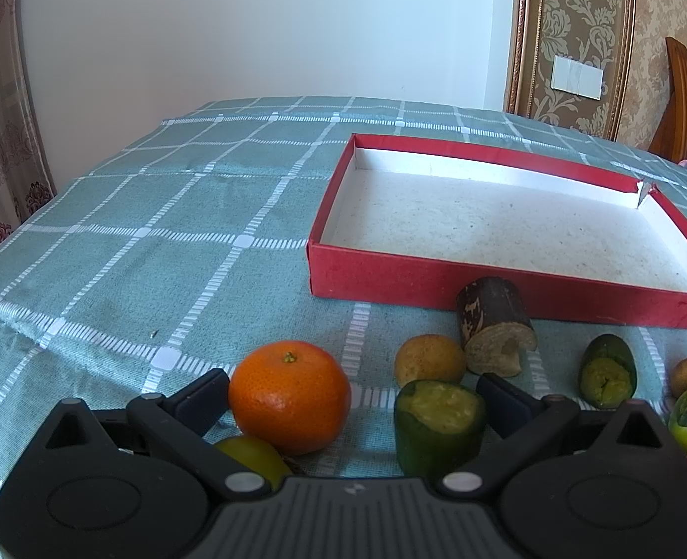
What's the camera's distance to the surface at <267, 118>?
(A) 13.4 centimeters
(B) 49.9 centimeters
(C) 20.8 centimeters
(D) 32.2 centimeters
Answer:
(B) 49.9 centimeters
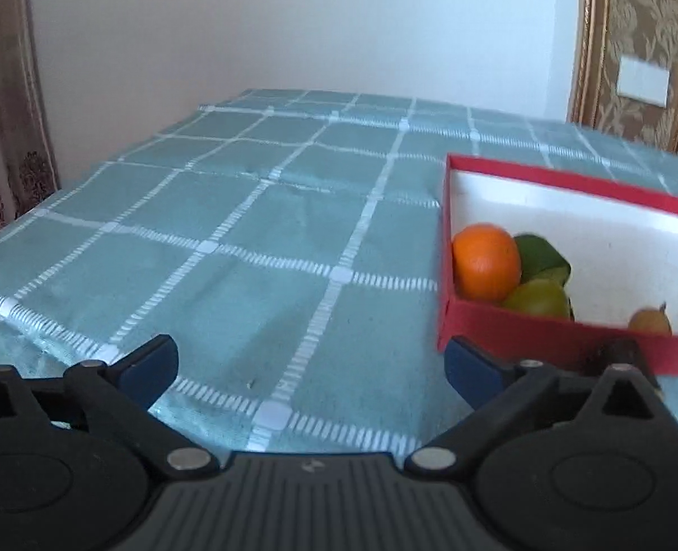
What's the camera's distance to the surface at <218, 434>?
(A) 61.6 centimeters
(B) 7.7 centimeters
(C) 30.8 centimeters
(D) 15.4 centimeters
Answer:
(D) 15.4 centimeters
